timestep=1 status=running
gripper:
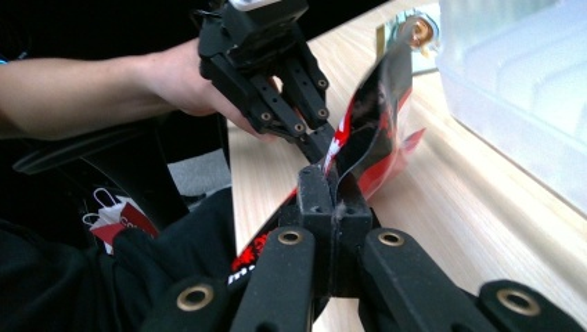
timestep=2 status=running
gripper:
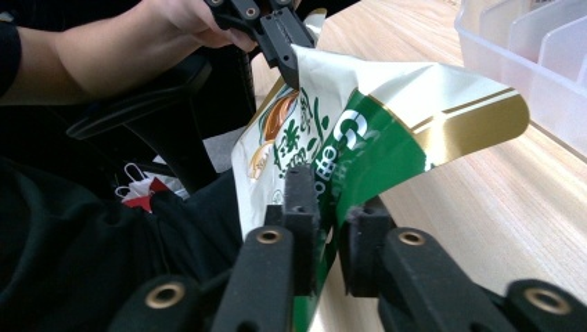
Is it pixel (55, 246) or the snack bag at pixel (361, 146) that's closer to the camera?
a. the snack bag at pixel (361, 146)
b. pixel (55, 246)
a. the snack bag at pixel (361, 146)
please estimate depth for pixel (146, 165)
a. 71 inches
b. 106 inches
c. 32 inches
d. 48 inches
d. 48 inches
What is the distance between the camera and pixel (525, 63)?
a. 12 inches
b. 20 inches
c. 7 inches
c. 7 inches
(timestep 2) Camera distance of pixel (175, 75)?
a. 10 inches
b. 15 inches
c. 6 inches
b. 15 inches
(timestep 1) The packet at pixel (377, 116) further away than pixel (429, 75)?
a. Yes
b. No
b. No
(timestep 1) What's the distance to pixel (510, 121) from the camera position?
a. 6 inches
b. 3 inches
a. 6 inches
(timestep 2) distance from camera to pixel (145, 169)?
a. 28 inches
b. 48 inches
b. 48 inches
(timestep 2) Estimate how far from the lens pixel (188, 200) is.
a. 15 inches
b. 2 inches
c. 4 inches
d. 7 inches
a. 15 inches
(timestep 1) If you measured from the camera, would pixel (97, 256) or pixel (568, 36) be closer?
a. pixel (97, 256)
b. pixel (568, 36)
b. pixel (568, 36)
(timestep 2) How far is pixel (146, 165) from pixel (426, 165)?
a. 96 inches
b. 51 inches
b. 51 inches
